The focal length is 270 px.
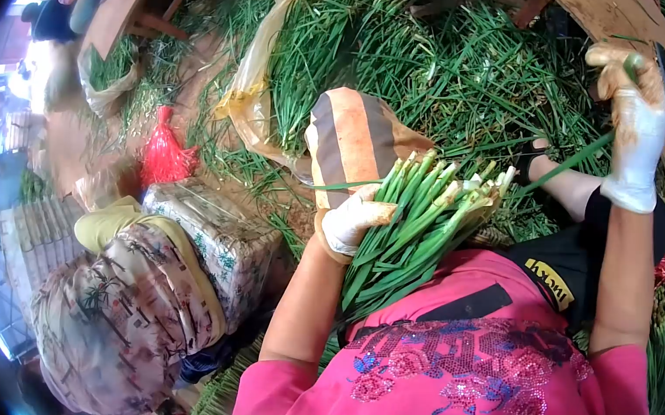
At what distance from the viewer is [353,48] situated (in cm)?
61.9

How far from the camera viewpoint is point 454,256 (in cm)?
32.3

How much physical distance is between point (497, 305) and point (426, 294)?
0.08 meters

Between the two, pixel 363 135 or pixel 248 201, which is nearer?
pixel 363 135

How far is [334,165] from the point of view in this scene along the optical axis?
0.37m

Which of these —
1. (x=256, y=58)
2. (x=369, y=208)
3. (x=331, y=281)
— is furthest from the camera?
(x=256, y=58)

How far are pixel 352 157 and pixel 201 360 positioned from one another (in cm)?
70.9

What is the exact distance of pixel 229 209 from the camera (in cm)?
85.8

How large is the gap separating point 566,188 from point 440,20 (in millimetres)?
588

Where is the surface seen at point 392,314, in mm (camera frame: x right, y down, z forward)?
(70, 130, 299)

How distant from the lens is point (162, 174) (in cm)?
95.4

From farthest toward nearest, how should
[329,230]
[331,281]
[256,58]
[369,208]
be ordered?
[256,58], [331,281], [329,230], [369,208]

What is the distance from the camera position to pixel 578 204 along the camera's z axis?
34.8 centimetres

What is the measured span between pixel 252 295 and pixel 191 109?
74.5 centimetres

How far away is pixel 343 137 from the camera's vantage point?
356 mm

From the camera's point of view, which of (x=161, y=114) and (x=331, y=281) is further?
(x=161, y=114)

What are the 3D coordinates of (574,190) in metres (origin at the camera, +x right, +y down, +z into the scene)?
(0.463, -0.033, 0.358)

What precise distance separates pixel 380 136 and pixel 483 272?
0.23m

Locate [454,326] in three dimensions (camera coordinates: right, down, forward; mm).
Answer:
(107, 109, 206)

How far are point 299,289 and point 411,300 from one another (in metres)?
0.14

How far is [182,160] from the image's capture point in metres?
0.94

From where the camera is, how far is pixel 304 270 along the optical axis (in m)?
0.32

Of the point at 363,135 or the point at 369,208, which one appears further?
the point at 363,135
